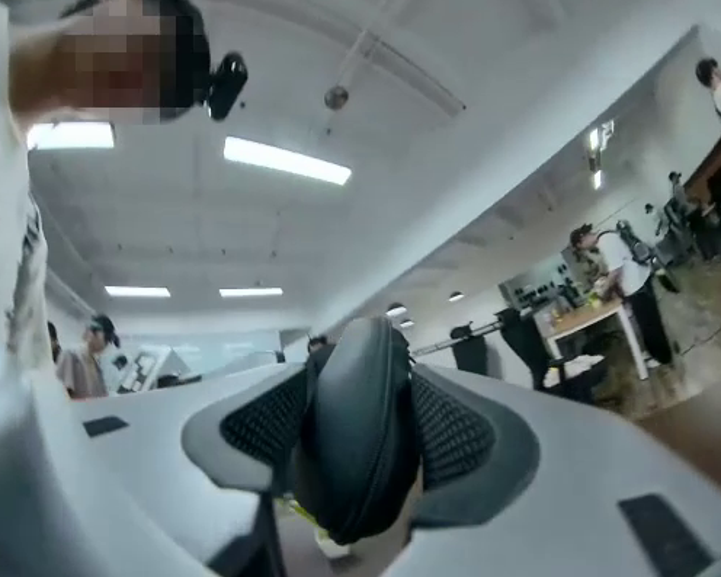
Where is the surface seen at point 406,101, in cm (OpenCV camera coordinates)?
(53.6, -214.1, 195.8)

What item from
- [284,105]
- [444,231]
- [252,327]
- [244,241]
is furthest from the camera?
[252,327]

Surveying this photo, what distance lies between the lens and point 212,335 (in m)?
4.349

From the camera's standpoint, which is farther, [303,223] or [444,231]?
[303,223]

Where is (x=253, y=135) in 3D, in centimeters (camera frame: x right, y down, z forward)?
(-127.0, -175.2, 204.5)

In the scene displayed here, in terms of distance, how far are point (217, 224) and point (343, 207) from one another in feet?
7.336

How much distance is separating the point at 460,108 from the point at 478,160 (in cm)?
75.8

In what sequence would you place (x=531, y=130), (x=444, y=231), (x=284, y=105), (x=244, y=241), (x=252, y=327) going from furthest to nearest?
(x=252, y=327)
(x=244, y=241)
(x=444, y=231)
(x=284, y=105)
(x=531, y=130)

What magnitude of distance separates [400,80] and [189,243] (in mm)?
4251

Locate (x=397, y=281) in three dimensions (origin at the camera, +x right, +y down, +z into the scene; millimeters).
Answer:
(580, -109, 3414)

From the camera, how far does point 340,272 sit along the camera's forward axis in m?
4.639

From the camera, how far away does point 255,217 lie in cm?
336.7

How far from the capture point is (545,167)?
1541 mm

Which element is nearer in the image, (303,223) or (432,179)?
(432,179)

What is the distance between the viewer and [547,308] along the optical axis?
2082mm

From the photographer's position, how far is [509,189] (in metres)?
1.798

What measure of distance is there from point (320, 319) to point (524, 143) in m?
5.325

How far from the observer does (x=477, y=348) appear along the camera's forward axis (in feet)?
6.666

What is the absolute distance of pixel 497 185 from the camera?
188.8 cm

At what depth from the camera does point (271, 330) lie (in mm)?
5060

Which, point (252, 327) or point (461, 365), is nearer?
point (461, 365)

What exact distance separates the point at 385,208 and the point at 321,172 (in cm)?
164.6

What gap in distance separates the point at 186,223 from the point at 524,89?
16.348 feet
